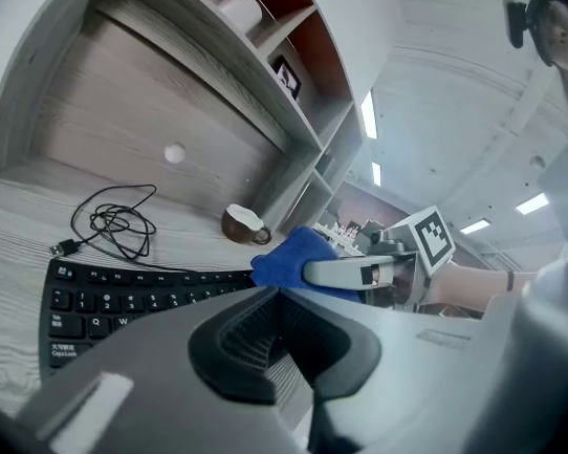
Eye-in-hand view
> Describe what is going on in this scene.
A gripper holding a blue cloth is working at a wooden desk with shelves, next to a black keyboard with a coiled cable. A brown and white mug sits further back, and a bright room with ceiling lights is visible on the right.
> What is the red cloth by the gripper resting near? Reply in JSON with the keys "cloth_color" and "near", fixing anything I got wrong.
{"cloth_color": "blue", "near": "the keyboard"}
> Pixel column 228, row 70 is how far from the camera (mm)? Digits only.
233
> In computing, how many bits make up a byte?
Eight bits
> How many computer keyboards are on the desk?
Just one
